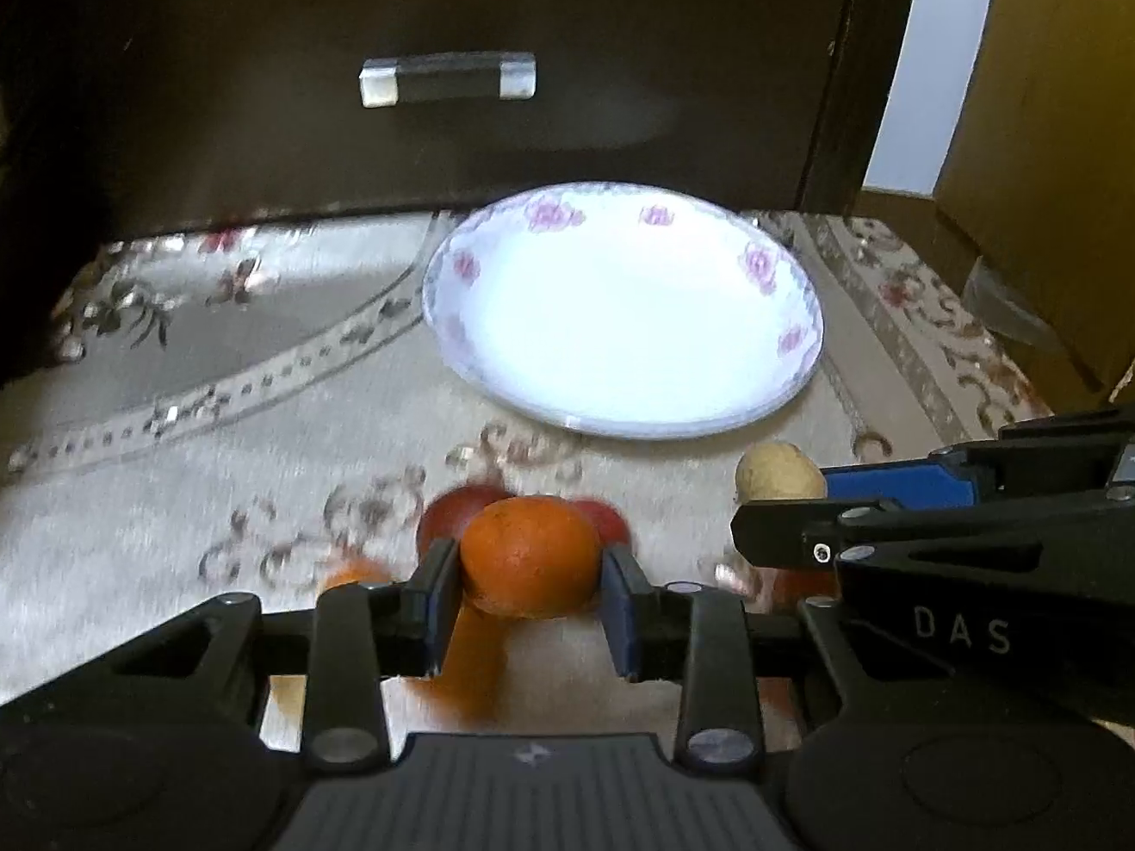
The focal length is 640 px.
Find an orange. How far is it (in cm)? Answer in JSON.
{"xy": [530, 555], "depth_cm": 13.7}
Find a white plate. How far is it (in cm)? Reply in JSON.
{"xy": [763, 263], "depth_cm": 30.8}
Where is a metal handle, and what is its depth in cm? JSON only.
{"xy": [445, 78], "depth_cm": 29.5}
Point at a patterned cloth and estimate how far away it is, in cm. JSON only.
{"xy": [138, 542], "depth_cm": 21.5}
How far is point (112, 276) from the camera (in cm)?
32.8
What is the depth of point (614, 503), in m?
0.242
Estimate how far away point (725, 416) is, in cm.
23.1
